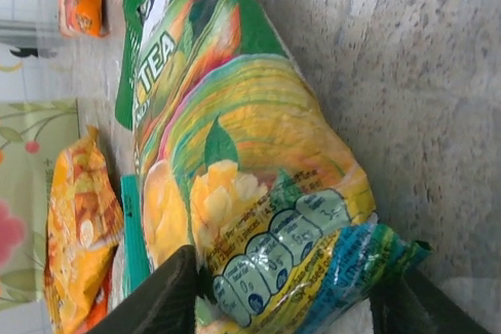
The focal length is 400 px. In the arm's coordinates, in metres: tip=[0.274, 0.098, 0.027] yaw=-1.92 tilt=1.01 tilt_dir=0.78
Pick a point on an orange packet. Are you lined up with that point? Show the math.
Orange packet: pixel (79, 0)
Spot straight below the gripper: (284, 265)
Gap right in the image ≈ -0.254 m
Gap up in the image ≈ 0.107 m
Image right, in the arm's axes = (cos(yaw), sin(yaw)) = (cos(-1.92), sin(-1.92)) = (-0.342, -0.940)
Image up, in the arm's axes = (-sin(yaw), cos(yaw)) = (0.940, -0.342)
Move = gap right × image right + gap up × image up = -0.254 × (-0.342, -0.940) + 0.107 × (0.940, -0.342) = (0.187, 0.202) m
Goal = tip + move = (0.274, 0.098) + (0.187, 0.202) = (0.461, 0.300) m
Length of the move = √(0.187² + 0.202²) = 0.275 m
Lined up (within 0.02 m)? 0.275 ≥ 0.02, so no
